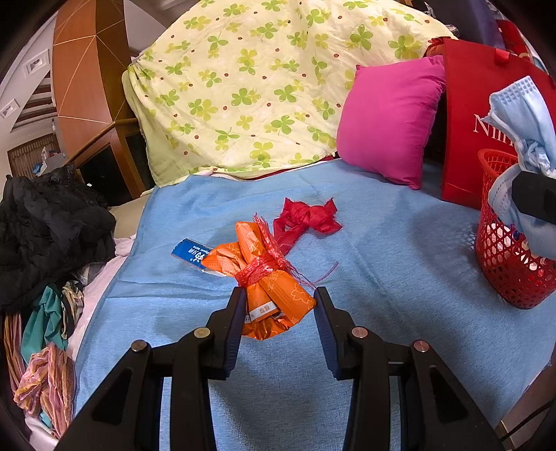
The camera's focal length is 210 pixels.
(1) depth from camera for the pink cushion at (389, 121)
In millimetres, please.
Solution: 390 millimetres.
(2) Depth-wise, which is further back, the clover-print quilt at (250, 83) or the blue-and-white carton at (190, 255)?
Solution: The clover-print quilt.
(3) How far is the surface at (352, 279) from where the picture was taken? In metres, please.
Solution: 0.251 metres.
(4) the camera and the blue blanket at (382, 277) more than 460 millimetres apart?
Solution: No.
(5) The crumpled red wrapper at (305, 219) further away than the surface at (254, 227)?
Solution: Yes.
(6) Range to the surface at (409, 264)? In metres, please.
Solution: 0.243 metres.
